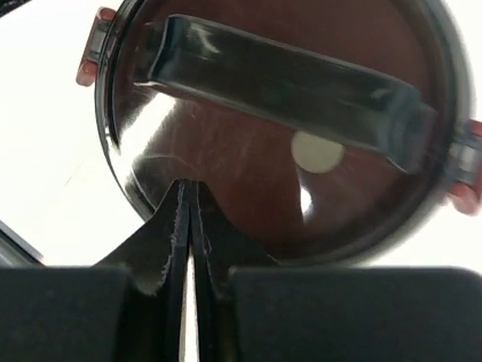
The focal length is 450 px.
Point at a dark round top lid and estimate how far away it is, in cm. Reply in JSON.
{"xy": [277, 70], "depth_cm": 14.4}
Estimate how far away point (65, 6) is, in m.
0.378
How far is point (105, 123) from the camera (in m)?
0.185
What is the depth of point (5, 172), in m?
0.385
